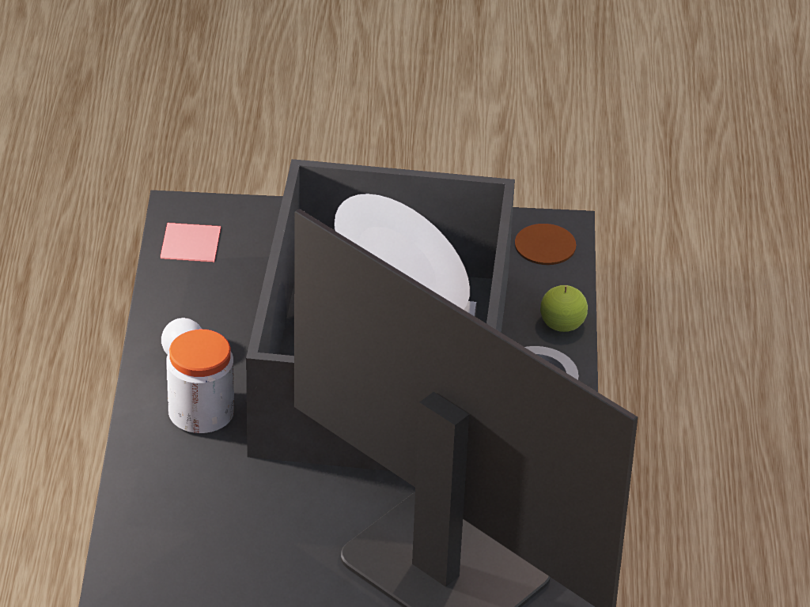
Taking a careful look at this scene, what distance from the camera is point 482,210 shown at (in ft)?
12.180

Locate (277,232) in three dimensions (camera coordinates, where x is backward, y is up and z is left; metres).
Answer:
(-3.589, 0.092, 0.165)

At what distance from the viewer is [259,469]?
3.502 metres

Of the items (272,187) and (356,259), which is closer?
(356,259)

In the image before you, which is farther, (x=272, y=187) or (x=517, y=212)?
(x=272, y=187)

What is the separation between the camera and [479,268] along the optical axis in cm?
377.9

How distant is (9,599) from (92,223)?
37.16 inches

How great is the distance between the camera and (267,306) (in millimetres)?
3480

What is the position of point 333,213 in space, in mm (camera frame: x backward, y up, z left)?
(-3743, 122, 97)

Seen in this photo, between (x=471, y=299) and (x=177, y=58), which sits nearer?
(x=471, y=299)

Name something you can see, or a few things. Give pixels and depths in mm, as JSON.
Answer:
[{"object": "plate", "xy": [405, 243], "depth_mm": 3620}, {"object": "tile", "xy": [191, 242], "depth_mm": 3831}]

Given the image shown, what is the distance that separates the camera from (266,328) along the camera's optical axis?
3.484 m

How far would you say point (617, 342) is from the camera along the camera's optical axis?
4.906m

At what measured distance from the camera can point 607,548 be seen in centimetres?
312.5

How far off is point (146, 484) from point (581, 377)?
597 millimetres

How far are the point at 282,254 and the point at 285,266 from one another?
53mm

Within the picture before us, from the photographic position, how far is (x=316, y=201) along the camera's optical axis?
373.3 cm

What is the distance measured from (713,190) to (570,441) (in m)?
2.232
